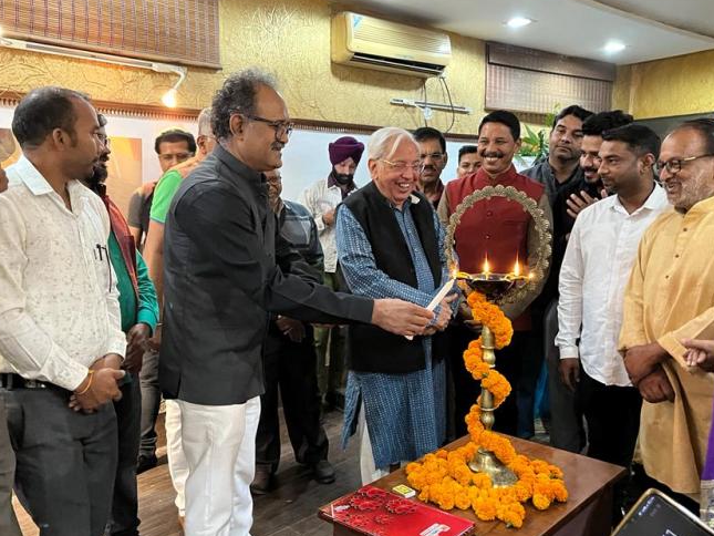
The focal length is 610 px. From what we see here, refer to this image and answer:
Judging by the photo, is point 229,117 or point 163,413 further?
point 163,413

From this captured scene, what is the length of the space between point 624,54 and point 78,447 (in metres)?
7.04

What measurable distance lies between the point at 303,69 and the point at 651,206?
295 cm

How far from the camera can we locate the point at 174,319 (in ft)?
5.89

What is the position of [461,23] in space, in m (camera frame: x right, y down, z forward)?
(0.91, -2.14, 5.40)

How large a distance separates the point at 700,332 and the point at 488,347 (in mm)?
704

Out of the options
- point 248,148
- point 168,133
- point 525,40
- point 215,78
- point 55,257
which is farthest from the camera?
point 525,40

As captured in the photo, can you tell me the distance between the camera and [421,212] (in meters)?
2.46

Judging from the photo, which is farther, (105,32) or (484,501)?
(105,32)

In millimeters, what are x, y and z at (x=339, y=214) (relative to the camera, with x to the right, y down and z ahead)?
(-69, -204, 2318)

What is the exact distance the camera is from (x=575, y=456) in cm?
188

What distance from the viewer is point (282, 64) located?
4.41 meters

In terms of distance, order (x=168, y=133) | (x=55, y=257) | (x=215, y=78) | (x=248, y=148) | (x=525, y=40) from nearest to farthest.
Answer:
(x=55, y=257) → (x=248, y=148) → (x=168, y=133) → (x=215, y=78) → (x=525, y=40)

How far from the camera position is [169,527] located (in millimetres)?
2490

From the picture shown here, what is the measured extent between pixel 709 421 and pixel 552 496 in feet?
2.26

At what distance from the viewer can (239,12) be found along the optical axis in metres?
4.12

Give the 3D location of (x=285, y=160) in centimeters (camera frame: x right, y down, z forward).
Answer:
(-54, -80, 452)

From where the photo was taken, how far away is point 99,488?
1687 mm

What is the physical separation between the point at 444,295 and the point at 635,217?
1.03 metres

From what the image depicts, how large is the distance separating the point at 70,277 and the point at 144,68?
2538mm

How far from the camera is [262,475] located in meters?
2.86

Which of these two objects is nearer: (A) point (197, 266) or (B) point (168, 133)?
(A) point (197, 266)

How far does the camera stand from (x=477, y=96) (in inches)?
236
